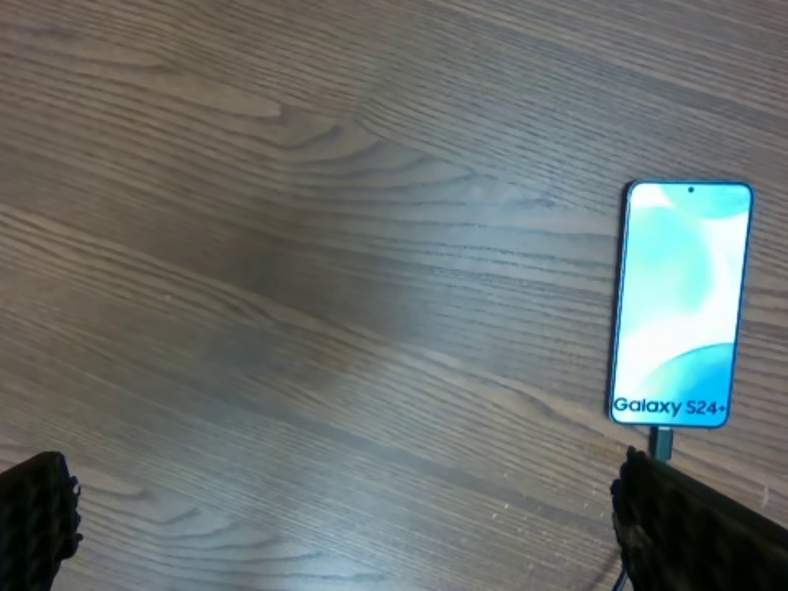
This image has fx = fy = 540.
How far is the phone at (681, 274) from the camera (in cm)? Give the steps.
Physical span ≈ 15.6 cm
Edges: (668, 425), (690, 181)
Span in pixels = √((690 − 668)² + (425 − 181)²) = 245 px
Distance from the camera = focal length × physical span ÷ span in pixels = 540 × 15.6 ÷ 245 = 34.4 cm
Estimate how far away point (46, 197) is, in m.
0.36
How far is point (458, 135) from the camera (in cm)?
34.1
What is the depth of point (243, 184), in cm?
35.2
